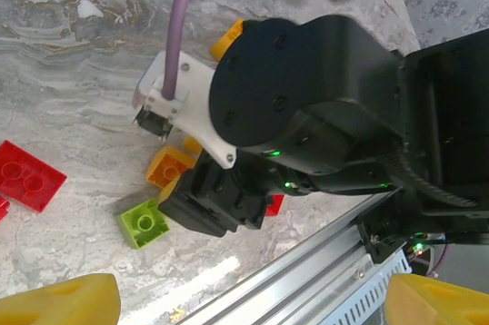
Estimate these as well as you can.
Question: From the tips of the fingers, how far is it to the small green brick at (143,224), in cm?
Answer: About 22.1 cm.

